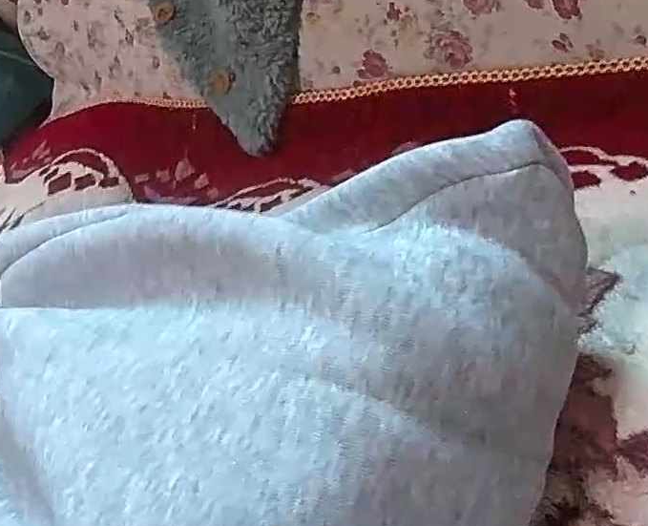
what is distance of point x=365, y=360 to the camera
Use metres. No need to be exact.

~0.16 m

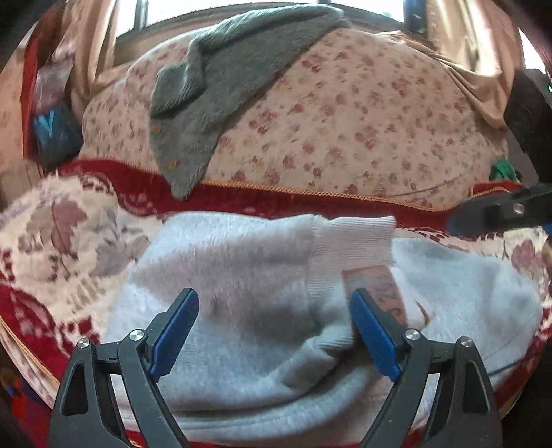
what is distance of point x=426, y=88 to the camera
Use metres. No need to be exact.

~0.41 m

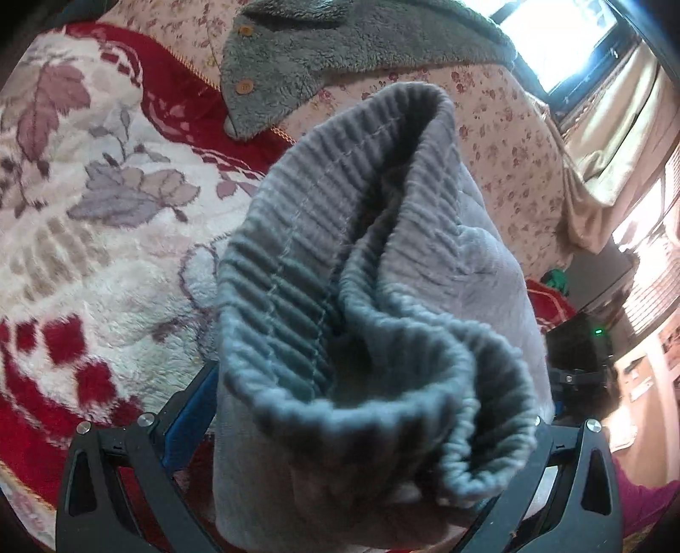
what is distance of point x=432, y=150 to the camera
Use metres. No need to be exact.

~0.07 m

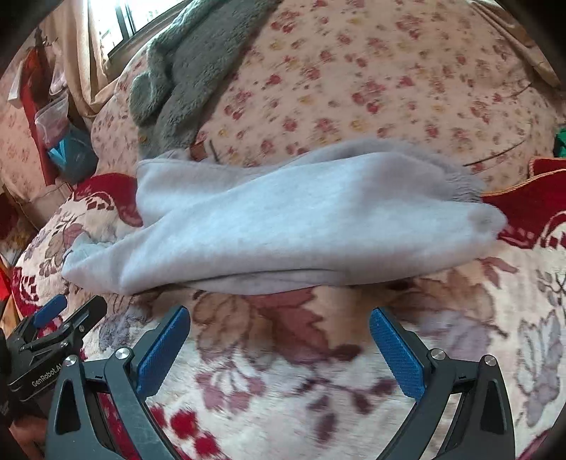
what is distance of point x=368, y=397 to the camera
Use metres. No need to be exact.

~0.13 m

